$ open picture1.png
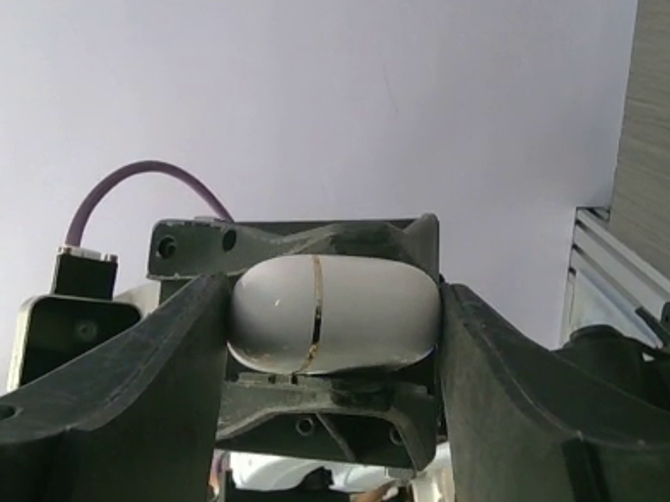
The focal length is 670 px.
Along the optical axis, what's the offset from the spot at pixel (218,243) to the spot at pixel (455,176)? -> 0.515 m.
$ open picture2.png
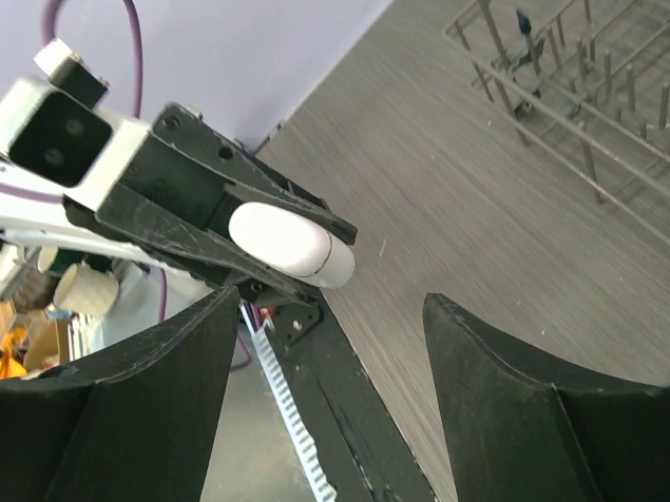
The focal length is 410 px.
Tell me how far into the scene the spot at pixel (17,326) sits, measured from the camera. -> 2.401 m.
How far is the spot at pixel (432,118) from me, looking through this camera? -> 0.514 m.
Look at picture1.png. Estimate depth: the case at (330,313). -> 0.131 m.
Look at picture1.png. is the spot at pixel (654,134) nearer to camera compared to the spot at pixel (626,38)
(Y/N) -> Y.
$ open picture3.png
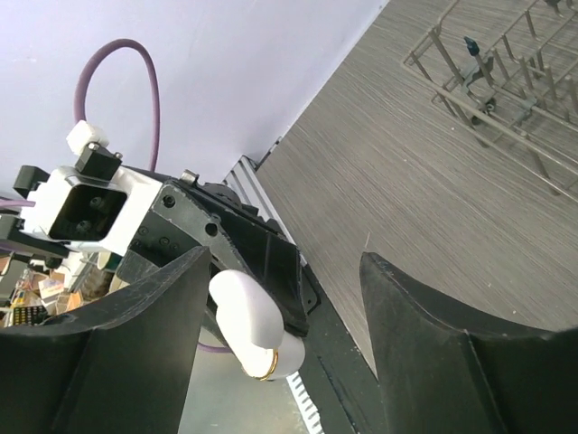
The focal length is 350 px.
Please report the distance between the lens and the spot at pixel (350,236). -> 0.526 m.
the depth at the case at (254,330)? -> 0.157 m.
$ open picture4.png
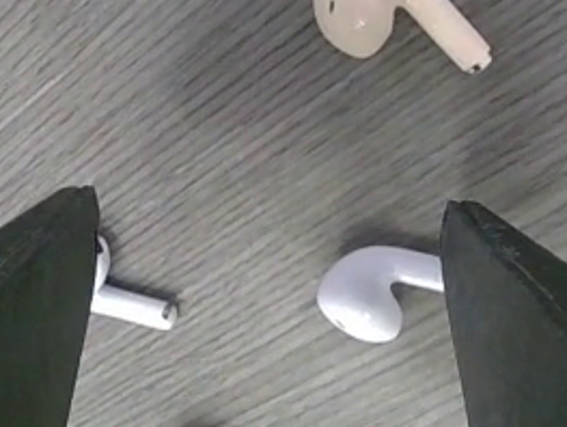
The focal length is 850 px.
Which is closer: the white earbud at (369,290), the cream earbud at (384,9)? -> The cream earbud.
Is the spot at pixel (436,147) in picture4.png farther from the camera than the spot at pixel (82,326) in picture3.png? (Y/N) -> Y.
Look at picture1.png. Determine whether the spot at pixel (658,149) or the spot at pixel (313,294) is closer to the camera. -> The spot at pixel (313,294).
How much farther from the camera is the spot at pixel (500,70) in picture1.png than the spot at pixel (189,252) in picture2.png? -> 0.489 m.
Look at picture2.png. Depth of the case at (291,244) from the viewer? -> 0.156 m.
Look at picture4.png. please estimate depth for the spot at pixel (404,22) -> 0.145 m.
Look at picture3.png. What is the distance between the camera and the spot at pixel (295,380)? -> 0.511 m.
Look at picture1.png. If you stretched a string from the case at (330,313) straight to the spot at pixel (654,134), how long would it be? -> 0.546 m.
